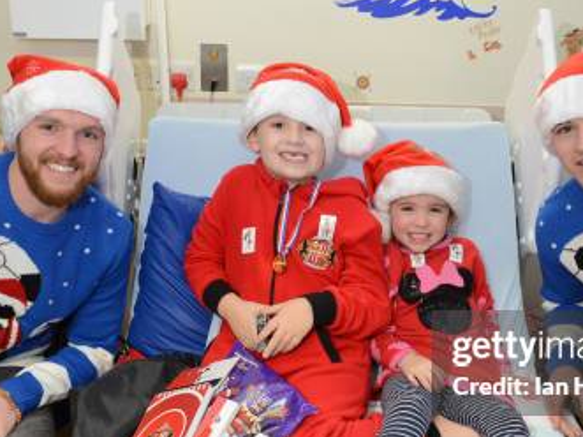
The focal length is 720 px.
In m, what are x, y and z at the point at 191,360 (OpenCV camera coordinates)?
(-0.26, 0.37, 1.89)

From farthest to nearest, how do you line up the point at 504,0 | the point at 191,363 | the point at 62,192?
the point at 504,0, the point at 191,363, the point at 62,192

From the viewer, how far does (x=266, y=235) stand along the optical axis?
186 centimetres

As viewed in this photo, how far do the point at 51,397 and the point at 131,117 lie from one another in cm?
99

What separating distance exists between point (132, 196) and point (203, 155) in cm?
28

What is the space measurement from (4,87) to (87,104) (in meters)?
1.68

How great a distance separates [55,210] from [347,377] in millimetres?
781

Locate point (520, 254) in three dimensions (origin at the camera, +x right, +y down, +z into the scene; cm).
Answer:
(69, 11, 212)

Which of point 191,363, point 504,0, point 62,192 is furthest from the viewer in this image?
point 504,0

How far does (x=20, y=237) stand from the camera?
5.31 ft

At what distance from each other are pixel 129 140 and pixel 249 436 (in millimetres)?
1109

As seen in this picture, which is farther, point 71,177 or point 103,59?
point 103,59

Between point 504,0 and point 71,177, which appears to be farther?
point 504,0

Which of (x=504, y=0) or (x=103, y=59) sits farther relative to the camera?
(x=504, y=0)

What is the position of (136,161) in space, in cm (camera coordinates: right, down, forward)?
(-48, -18, 230)

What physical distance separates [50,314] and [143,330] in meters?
0.31

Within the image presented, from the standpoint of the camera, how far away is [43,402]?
160cm

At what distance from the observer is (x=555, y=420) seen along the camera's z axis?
1.66 metres

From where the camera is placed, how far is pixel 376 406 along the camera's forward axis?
1792mm

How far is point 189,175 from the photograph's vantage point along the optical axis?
84.7 inches

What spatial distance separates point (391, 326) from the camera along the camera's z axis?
1856 millimetres

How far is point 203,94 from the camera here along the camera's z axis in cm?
302

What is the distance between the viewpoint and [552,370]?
172 cm
